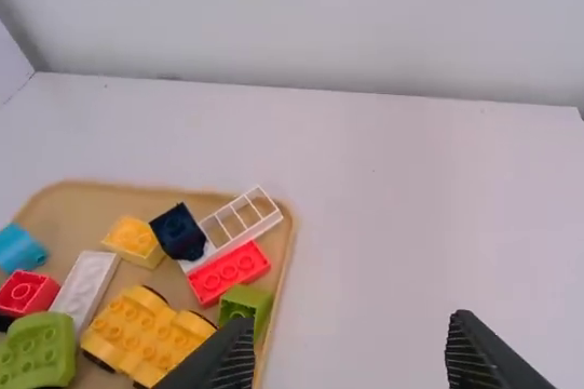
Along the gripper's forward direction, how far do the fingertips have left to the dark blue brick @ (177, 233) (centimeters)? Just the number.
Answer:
21.4
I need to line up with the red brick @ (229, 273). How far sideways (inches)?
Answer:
left: 4.0
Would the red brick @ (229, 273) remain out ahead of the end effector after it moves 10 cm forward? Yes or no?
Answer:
yes
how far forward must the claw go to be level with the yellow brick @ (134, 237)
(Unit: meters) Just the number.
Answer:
0.240
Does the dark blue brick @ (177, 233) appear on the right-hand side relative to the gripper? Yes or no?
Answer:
no
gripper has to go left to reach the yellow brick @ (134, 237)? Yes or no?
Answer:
yes
